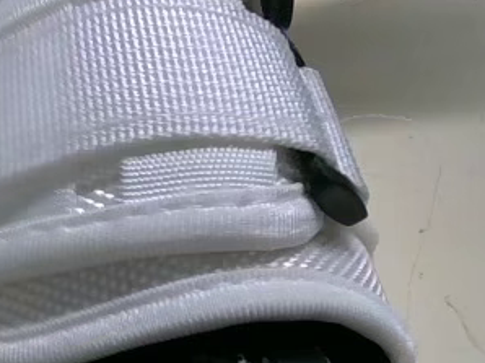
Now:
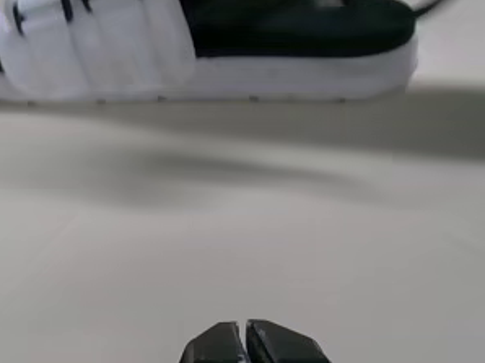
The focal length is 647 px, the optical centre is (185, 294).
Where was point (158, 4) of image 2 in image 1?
out of view
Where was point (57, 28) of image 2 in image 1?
out of view
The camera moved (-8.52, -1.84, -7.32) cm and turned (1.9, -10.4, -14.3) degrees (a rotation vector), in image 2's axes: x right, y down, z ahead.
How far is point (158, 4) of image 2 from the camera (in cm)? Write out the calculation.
Match in image 1: out of view, so can't triangulate
Depth: about 28.5 cm
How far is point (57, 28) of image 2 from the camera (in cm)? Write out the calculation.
Match in image 1: out of view, so can't triangulate
Depth: about 29.8 cm
